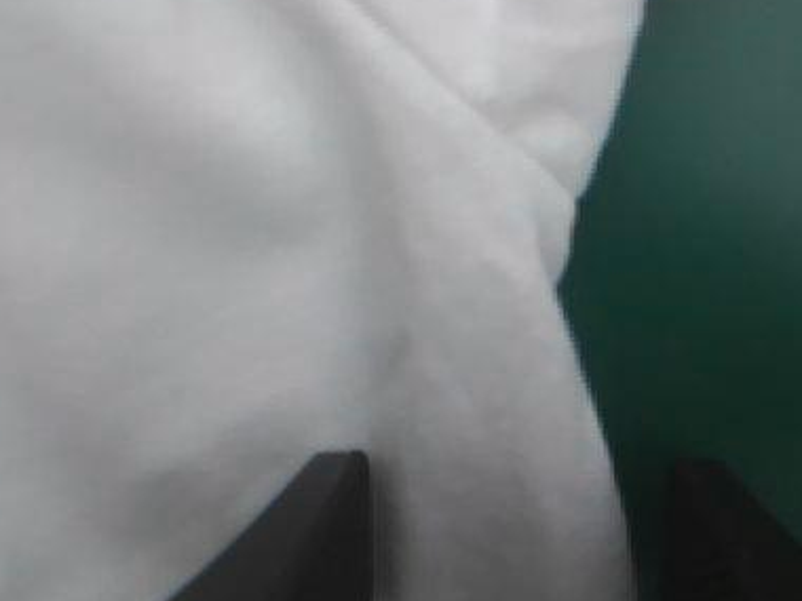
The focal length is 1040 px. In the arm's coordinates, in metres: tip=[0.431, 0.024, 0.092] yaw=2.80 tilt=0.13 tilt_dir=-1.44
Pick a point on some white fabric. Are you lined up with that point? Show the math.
White fabric: at (222, 93)
Spot straight below the gripper: (517, 521)
Error right in the image ≈ -0.035 m
Error up in the image ≈ 0.049 m
Image right, in the arm's axes = (cos(yaw), sin(yaw)) = (cos(2.80), sin(2.80)) = (-0.942, 0.335)
Image up, in the arm's axes = (-sin(yaw), cos(yaw)) = (-0.335, -0.942)
Move = error right · image right + error up · image up = -0.035 · (-0.942, 0.335) + 0.049 · (-0.335, -0.942) = (0.017, -0.058) m
Target = tip + move = (0.431, 0.024) + (0.017, -0.058) = (0.448, -0.034) m
Distance to move = √(0.017² + (-0.058)²) = 0.060 m
Lined up (within 0.02 m)? 0.060 ≥ 0.02, so no
